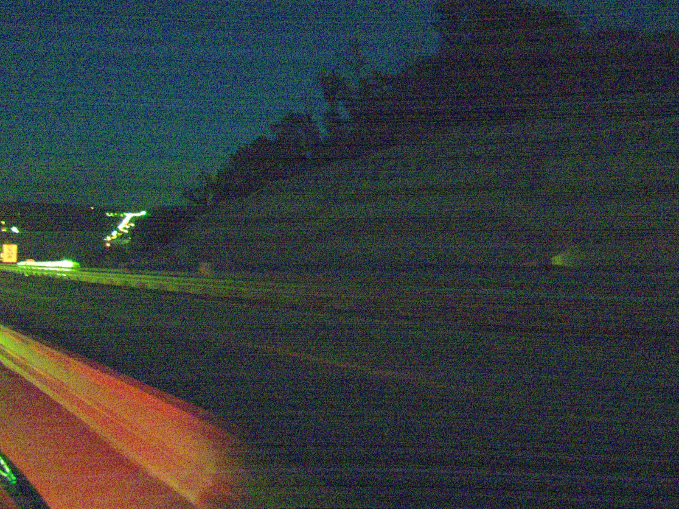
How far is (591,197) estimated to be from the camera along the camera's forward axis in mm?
43101

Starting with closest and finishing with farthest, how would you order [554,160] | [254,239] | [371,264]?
[554,160] → [371,264] → [254,239]

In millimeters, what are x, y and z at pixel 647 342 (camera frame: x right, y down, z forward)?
(5217, 1440, 7206)

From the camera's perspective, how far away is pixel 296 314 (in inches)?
439

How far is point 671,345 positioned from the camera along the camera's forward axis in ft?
22.6

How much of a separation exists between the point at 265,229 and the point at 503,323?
2761 inches

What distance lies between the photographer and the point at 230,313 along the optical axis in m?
11.6

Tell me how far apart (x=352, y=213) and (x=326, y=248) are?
22.1 ft

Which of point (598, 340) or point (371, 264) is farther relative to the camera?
point (371, 264)

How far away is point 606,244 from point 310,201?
140ft

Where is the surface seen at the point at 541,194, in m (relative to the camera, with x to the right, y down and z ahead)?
(22.02, -6.34, 46.21)

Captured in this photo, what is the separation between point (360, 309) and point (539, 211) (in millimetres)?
40588

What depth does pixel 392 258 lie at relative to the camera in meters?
52.4

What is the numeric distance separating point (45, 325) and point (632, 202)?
4726cm

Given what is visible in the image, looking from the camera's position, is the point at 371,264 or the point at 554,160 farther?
the point at 371,264

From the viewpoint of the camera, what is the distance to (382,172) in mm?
61307

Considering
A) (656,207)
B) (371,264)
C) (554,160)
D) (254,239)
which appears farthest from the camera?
(254,239)

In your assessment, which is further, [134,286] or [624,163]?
[624,163]

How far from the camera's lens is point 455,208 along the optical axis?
52462 mm

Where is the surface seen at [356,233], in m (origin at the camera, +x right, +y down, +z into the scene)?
(2.54, -3.07, 62.43)

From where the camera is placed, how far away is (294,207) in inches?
2846

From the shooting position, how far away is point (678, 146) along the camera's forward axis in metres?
40.0

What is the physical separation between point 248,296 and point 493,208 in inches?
1597
